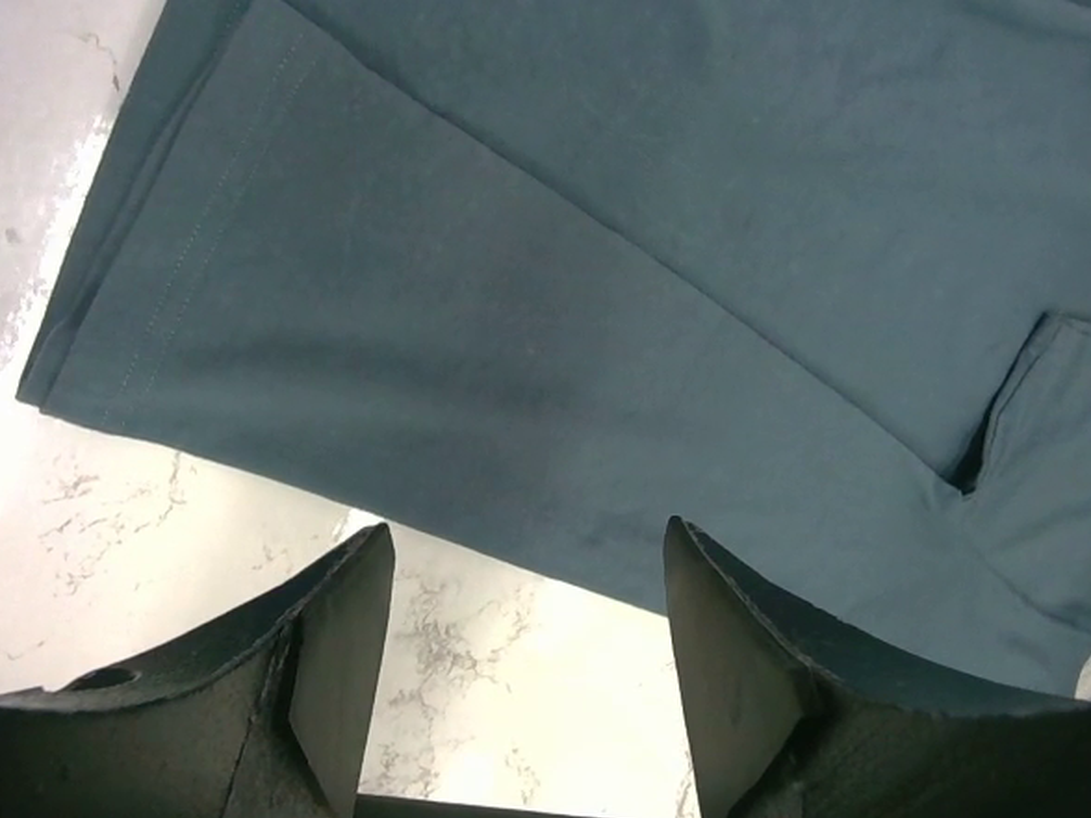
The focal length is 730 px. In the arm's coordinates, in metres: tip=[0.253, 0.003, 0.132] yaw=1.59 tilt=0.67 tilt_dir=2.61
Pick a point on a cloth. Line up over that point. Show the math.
Cloth: at (533, 279)
Spot straight below the gripper: (396, 399)
Gap right in the picture ≈ 0.052 m
Gap up in the picture ≈ 0.040 m
Picture right, in the arm's axes = (cos(yaw), sin(yaw)) = (cos(1.59), sin(1.59)) = (-0.019, 1.000)
Picture up, in the arm's axes = (-sin(yaw), cos(yaw)) = (-1.000, -0.019)
Move = gap right × picture right + gap up × picture up = 0.052 × (-0.019, 1.000) + 0.040 × (-1.000, -0.019) = (-0.041, 0.051) m
Goal = tip + move = (0.253, 0.003) + (-0.041, 0.051) = (0.212, 0.054) m
Distance to move = √((-0.041)² + 0.051²) = 0.065 m
Lined up before moving (within 0.02 m)? 0.065 ≥ 0.02, so no
